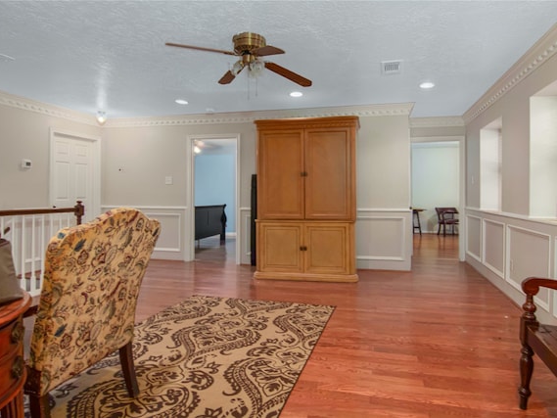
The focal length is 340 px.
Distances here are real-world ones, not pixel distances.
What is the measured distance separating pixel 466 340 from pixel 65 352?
2.58 metres

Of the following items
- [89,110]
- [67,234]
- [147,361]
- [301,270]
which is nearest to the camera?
[67,234]

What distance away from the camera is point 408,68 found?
3.39m

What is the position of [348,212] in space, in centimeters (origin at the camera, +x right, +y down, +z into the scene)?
(91, 5, 434)

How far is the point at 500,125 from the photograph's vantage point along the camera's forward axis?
14.2ft

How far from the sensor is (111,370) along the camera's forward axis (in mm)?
2177

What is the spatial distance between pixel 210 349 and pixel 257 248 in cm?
220

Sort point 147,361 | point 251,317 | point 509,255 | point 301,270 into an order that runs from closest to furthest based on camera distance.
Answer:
point 147,361
point 251,317
point 509,255
point 301,270

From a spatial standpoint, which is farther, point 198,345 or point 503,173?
point 503,173

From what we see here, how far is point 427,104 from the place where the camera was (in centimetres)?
476

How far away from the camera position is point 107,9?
2.46 m

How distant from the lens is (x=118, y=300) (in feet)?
5.50

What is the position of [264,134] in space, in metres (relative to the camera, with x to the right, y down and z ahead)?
(-0.18, -1.00, 4.58)

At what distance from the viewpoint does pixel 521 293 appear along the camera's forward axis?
10.7 ft

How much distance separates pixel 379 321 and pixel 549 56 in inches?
104

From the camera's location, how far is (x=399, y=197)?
492 centimetres

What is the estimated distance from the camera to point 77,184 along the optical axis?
224 inches

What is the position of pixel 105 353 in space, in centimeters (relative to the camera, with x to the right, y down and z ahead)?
(-84, 70, 168)

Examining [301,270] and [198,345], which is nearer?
[198,345]

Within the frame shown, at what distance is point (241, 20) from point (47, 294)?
2.21 metres

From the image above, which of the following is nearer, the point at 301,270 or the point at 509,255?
the point at 509,255

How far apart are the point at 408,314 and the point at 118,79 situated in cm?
396

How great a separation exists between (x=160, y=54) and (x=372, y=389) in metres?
3.23
